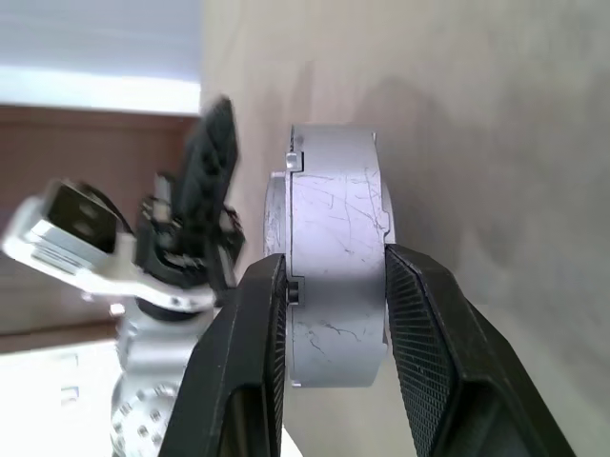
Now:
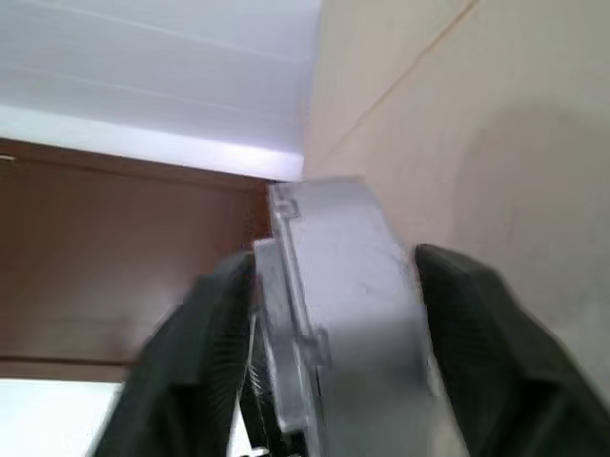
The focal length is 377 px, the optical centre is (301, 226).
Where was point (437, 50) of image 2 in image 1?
out of view
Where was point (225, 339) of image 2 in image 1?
on the gripper
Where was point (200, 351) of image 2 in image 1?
on the gripper
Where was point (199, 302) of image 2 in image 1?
on the gripper
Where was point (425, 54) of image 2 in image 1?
out of view
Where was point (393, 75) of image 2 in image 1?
out of view
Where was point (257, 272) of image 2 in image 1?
on the gripper
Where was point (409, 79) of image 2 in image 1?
out of view
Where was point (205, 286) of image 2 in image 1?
on the gripper
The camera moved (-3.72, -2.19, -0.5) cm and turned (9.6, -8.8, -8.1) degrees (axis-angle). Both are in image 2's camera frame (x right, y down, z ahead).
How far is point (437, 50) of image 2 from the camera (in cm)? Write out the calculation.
In image 1: out of view, so can't triangulate
Depth by eye ≈ 25.1 cm
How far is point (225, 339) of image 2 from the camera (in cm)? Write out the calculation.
In image 1: it moves with the camera, so can't triangulate
Depth by eye ≈ 7.1 cm
